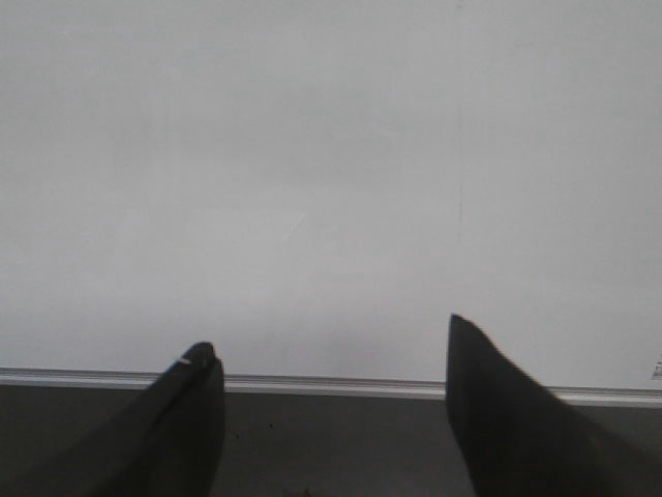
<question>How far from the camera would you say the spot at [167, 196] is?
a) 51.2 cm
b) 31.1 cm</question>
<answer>b</answer>
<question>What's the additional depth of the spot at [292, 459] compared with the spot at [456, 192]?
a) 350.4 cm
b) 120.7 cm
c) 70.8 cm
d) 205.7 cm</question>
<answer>c</answer>
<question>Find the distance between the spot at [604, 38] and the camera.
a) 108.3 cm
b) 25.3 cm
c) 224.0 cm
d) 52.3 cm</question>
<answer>b</answer>
